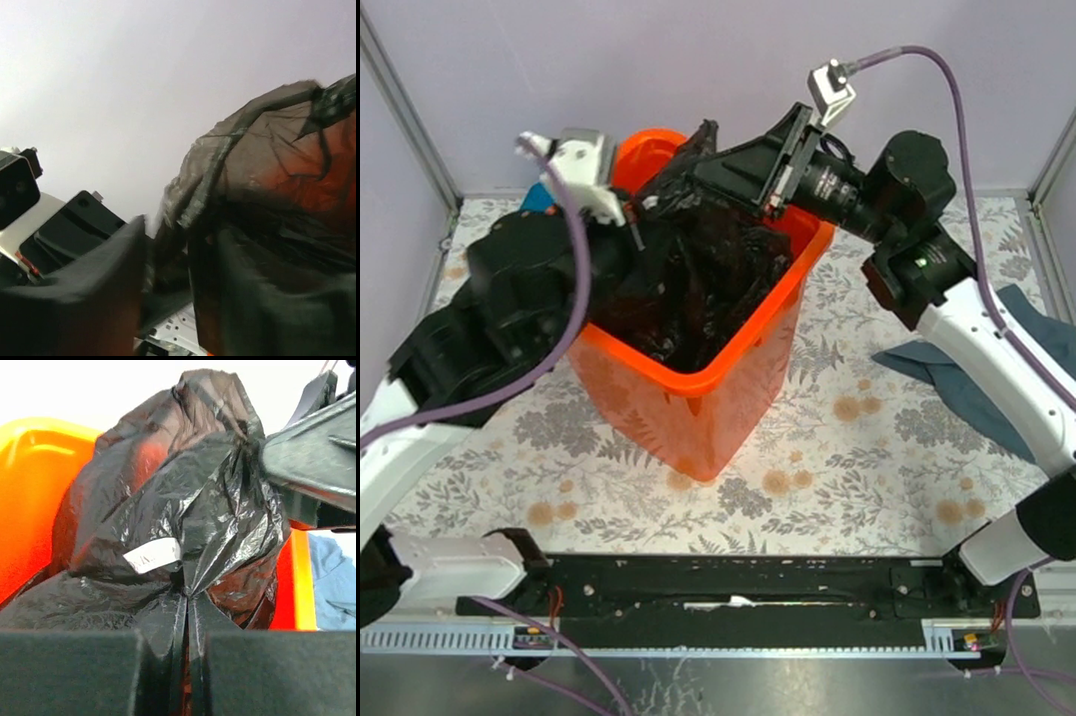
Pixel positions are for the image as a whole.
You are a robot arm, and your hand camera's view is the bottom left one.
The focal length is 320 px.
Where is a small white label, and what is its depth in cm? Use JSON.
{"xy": [151, 556], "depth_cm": 12.5}
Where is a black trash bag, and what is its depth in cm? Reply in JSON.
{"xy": [190, 501], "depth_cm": 12.5}
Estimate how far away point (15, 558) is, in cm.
32.5
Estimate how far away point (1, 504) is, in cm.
28.2
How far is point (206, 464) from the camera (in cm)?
13.3
